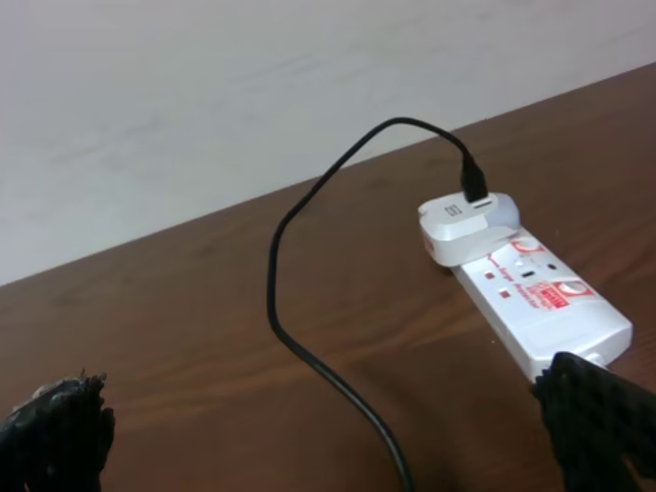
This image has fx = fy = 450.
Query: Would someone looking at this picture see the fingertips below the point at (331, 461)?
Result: No.
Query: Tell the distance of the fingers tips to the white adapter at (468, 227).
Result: Roughly 26.0 cm.
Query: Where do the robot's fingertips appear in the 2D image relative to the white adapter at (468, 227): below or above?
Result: Below.
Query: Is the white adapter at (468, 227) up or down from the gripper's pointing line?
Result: Down.
